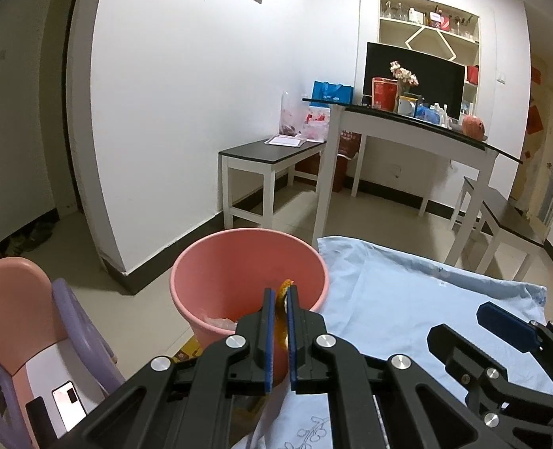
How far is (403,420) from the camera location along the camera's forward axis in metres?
0.042

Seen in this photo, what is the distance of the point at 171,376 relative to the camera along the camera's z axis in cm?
6.0

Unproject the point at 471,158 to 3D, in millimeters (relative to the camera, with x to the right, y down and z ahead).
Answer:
(669, -235, 618)

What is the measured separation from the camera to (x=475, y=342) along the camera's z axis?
0.807 feet

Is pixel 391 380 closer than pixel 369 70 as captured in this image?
Yes

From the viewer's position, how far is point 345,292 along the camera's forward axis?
0.341 metres

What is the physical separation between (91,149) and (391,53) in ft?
5.823

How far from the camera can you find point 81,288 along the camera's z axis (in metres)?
0.843

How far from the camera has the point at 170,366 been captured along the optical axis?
63mm

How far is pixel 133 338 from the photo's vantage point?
0.699 meters

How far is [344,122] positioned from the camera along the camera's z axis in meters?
0.798

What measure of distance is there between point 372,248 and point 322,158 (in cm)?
147.4

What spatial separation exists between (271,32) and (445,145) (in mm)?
1205

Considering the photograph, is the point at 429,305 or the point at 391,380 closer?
the point at 391,380

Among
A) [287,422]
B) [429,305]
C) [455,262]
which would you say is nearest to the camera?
[287,422]

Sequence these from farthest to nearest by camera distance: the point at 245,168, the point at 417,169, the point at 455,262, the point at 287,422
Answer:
the point at 417,169 → the point at 245,168 → the point at 455,262 → the point at 287,422

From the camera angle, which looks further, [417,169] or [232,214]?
[417,169]

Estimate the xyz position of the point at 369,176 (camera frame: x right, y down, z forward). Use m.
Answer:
(0.788, -0.412, 1.947)

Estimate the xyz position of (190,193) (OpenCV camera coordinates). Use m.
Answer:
(-0.394, -0.143, 1.071)

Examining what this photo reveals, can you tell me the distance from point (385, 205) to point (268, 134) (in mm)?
1069

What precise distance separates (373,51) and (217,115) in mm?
1179

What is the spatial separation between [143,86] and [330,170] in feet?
2.508

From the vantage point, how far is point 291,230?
1.420 metres
